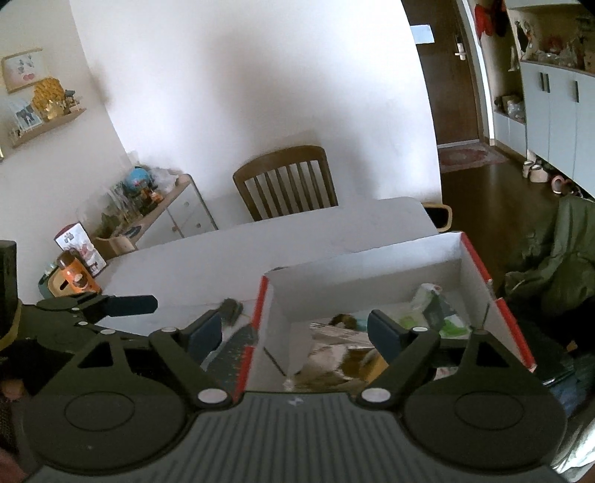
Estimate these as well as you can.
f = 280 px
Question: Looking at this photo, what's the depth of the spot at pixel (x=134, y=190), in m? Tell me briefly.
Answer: Approximately 1.28 m.

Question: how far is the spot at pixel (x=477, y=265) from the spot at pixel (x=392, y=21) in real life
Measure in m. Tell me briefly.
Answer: Roughly 1.17 m.

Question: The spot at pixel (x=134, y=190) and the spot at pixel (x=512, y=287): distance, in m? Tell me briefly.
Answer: 1.67 m

